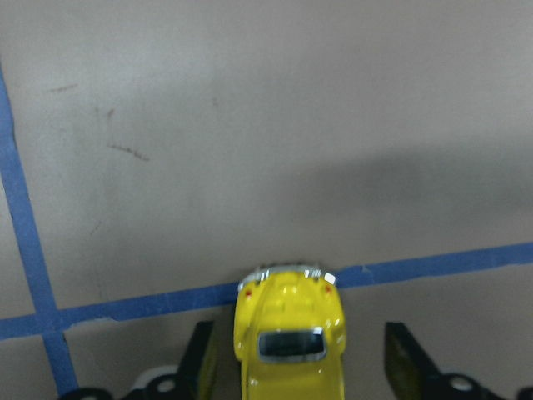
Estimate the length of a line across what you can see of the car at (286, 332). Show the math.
Real span: about 4.5 cm
Opposite edges: (233, 332), (346, 332)
Span in pixels = 346 - 233 = 113 px
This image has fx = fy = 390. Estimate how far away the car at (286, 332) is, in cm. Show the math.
Distance from the camera = focal length * real span / span in pixels = 390 * 4.5 / 113 = 15.5 cm
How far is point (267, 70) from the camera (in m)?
0.16
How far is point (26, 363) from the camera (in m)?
0.18
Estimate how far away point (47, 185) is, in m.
0.17
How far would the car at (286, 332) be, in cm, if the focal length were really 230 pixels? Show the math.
Distance from the camera = focal length * real span / span in pixels = 230 * 4.5 / 113 = 9.2 cm
